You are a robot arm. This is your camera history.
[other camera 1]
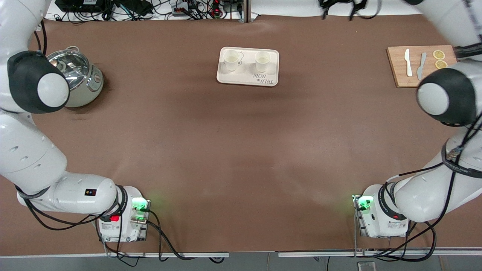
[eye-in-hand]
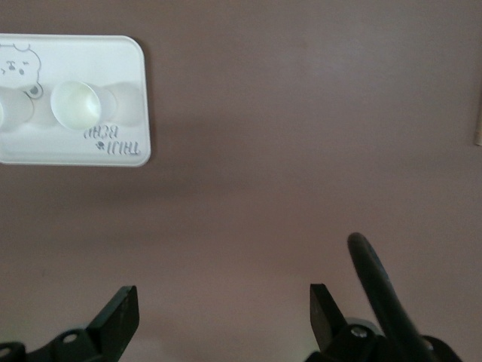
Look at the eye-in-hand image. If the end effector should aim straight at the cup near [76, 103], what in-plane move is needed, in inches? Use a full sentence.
The sideways and vertical offset from the gripper's axis to the cup near [76, 103] is 10.1 in to the left and 5.9 in up.

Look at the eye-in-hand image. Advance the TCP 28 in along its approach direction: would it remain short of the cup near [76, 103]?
no

